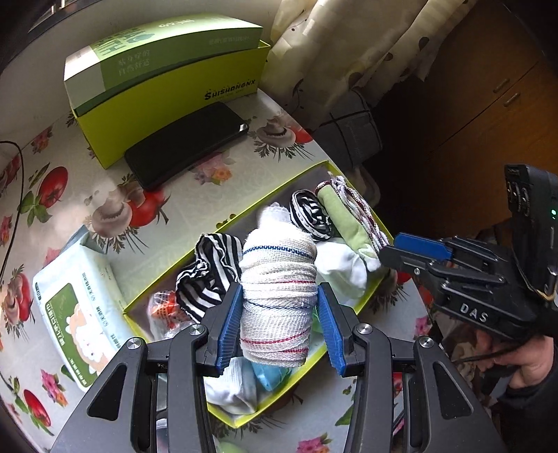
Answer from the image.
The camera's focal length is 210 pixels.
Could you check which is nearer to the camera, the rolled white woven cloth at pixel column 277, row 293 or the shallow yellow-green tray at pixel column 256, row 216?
rolled white woven cloth

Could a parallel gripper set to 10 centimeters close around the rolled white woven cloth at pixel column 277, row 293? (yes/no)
Yes.

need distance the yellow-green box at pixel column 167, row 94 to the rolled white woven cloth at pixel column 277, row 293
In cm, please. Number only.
25.0

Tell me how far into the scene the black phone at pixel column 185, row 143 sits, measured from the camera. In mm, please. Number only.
235

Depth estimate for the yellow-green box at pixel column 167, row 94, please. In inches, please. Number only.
7.5

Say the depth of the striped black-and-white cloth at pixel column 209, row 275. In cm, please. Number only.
16.7

